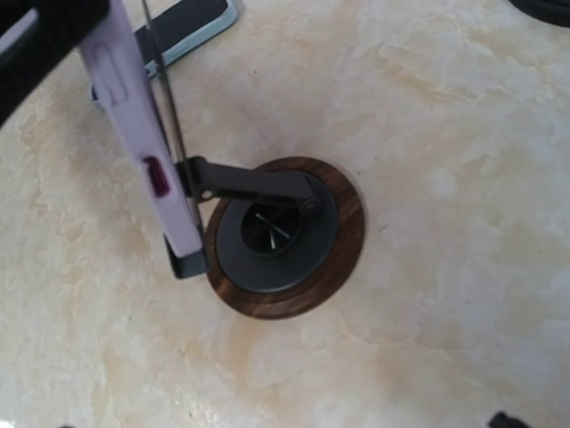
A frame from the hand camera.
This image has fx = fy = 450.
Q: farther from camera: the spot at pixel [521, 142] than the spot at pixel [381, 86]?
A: nope
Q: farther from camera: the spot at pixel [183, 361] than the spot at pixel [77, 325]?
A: nope
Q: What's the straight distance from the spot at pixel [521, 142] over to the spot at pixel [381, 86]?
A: Best guess: 0.090 metres.
